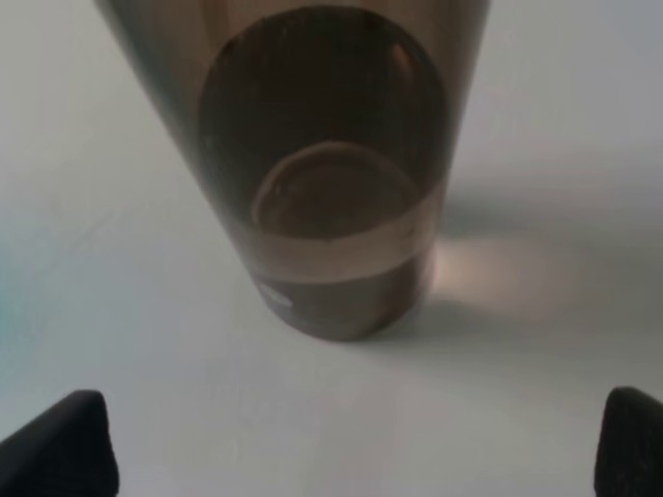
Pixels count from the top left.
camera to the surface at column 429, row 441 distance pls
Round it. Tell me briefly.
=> About 0.21 metres from the camera.
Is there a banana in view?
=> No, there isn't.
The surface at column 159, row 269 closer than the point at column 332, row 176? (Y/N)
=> N
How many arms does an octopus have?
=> An octopus has eight arms.
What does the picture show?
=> A translucent brownish cup-like container stands on a pale surface, with dark gripper tips at the bottom corners.
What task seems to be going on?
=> Probably reaching to grasp the container.
